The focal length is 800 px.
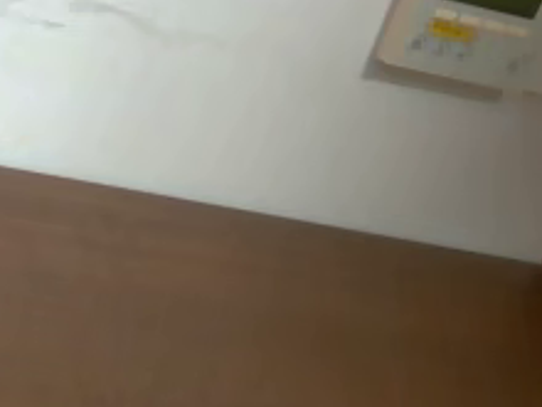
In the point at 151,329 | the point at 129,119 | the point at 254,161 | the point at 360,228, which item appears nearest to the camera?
the point at 151,329

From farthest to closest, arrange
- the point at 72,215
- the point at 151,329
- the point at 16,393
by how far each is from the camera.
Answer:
the point at 72,215 > the point at 151,329 > the point at 16,393

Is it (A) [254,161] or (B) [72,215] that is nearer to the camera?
(B) [72,215]

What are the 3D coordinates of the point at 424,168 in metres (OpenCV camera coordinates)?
(0.124, -0.028, 0.737)

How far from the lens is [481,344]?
0.613m

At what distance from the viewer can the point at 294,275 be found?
24.07 inches

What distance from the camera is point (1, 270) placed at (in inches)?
18.31

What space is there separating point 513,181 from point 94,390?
19.32 inches

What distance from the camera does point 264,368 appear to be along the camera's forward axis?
476 mm

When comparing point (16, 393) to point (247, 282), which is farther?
point (247, 282)

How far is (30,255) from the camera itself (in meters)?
0.494

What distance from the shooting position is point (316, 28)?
0.648 meters

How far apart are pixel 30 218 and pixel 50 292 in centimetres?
9.4

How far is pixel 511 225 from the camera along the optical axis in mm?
795

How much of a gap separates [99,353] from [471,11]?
418mm

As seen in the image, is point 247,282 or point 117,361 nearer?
point 117,361

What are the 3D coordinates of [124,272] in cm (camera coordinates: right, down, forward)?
(-9.5, 4.5, 51.8)

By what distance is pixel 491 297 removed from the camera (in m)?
0.704

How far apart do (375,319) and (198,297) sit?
13.4 centimetres

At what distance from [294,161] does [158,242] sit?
6.41 inches

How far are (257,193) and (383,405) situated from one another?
0.254 meters

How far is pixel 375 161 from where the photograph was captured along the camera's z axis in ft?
2.359

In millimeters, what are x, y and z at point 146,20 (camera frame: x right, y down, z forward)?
(-93, -135, 601)
